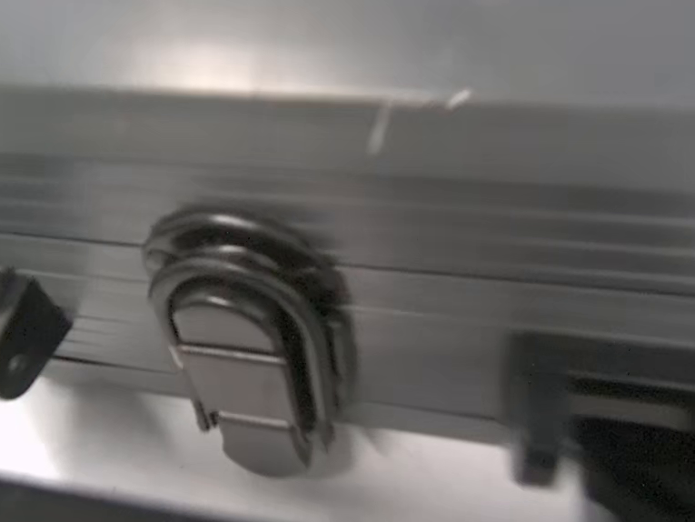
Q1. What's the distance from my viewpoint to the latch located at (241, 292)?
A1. ~8.0 centimeters

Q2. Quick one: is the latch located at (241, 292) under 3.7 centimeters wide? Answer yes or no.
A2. Yes

